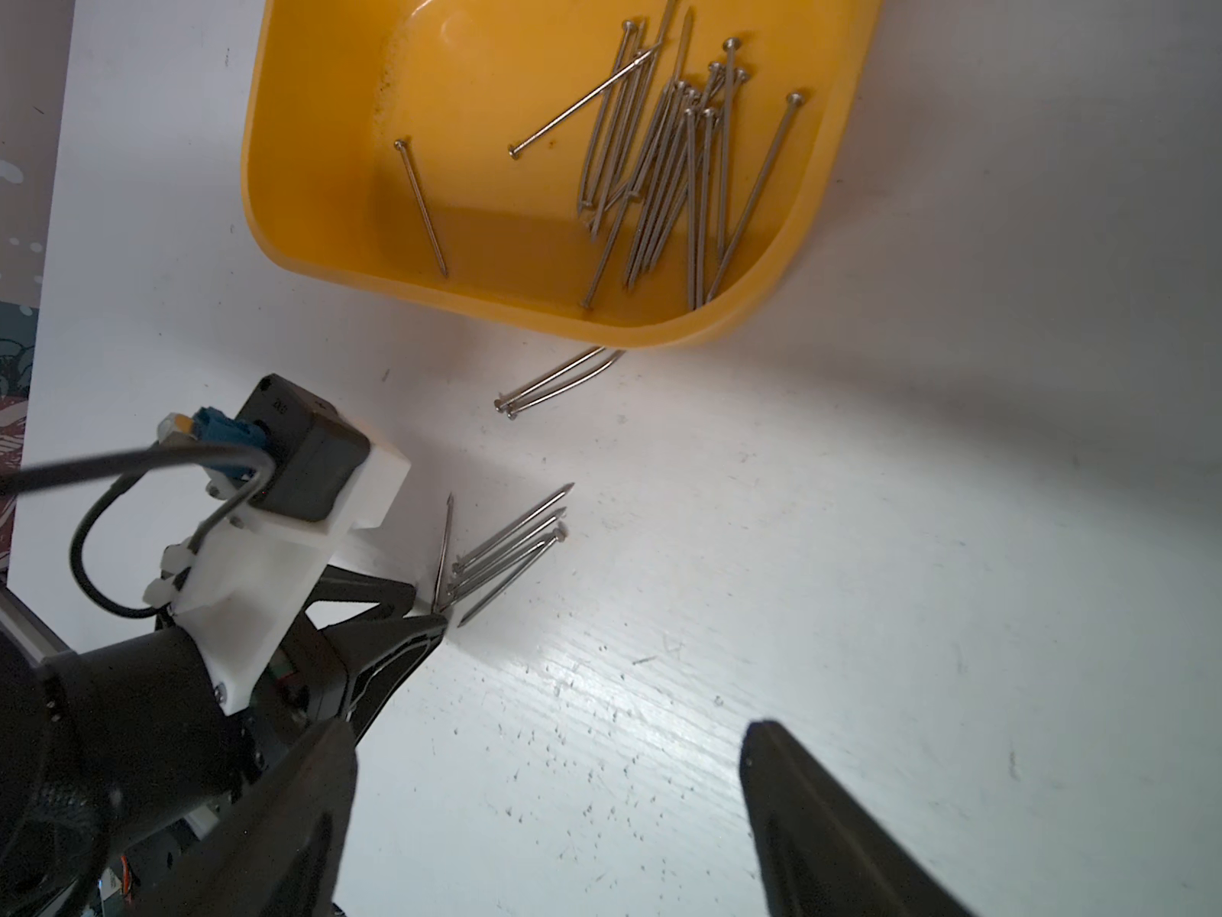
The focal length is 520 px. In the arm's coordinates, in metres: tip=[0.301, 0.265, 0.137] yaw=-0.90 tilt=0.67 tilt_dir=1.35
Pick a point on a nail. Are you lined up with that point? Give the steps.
Nail: at (403, 147)
Where the gripper would land if lowered straight down: (687, 600)
Error right in the image ≈ -0.141 m
Error up in the image ≈ 0.205 m
Image right, in the arm's axes = (cos(yaw), sin(yaw)) = (cos(-0.90), sin(-0.90)) = (0.622, -0.783)
Image up, in the arm's axes = (-sin(yaw), cos(yaw)) = (0.783, 0.622)
Move = error right × image right + error up × image up = -0.141 × (0.622, -0.783) + 0.205 × (0.783, 0.622) = (0.073, 0.238) m
New position = tip + move = (0.301, 0.265) + (0.073, 0.238) = (0.374, 0.503) m
Distance to move = √(0.073² + 0.238²) = 0.249 m
Lined up (within 0.02 m)? 0.249 ≥ 0.02, so no
